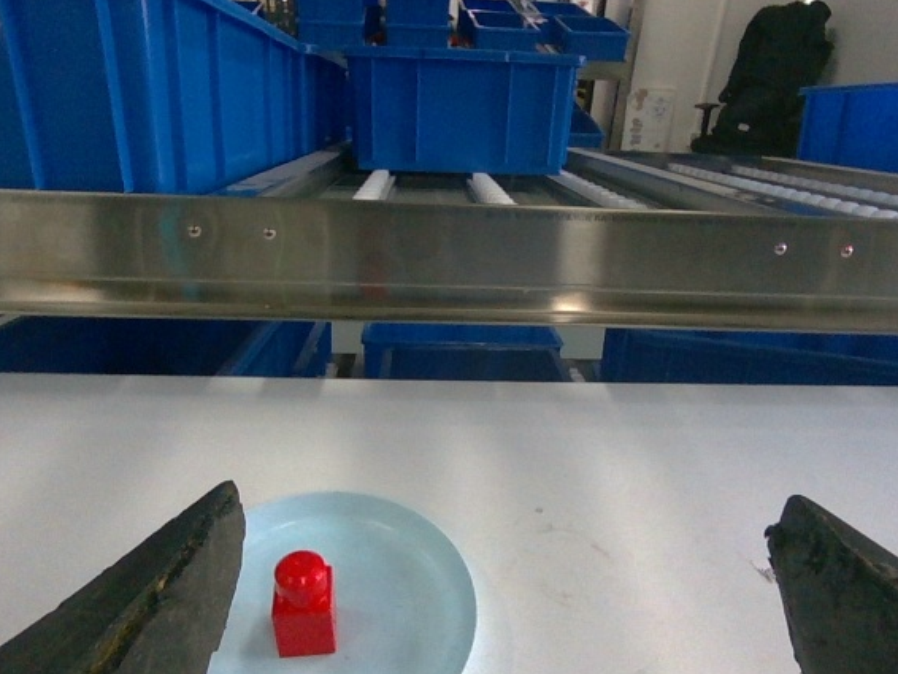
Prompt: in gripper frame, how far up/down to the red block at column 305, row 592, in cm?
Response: Down 19.5 centimeters.

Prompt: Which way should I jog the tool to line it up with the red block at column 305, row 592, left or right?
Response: Left.

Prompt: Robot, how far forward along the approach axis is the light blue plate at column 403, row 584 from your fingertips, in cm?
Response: 19.4 centimeters.

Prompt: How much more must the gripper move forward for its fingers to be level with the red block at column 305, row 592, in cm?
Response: 14.4 centimeters.

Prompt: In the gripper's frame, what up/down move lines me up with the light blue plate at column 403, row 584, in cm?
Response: Down 24.7 centimeters.

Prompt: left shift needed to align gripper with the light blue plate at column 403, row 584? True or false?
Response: True.

